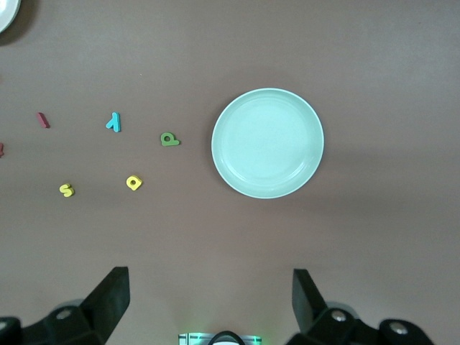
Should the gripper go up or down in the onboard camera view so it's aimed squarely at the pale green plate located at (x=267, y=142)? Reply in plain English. Direction: up.
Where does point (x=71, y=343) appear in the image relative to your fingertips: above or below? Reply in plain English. In the image, point (x=71, y=343) is below the fingertips.
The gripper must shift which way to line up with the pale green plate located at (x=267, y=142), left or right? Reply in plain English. Right, that's it.
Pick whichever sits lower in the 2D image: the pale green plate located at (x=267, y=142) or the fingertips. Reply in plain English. In the 2D image, the fingertips appear lower than the pale green plate located at (x=267, y=142).
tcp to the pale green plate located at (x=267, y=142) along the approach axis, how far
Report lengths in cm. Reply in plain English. Still 36 cm.
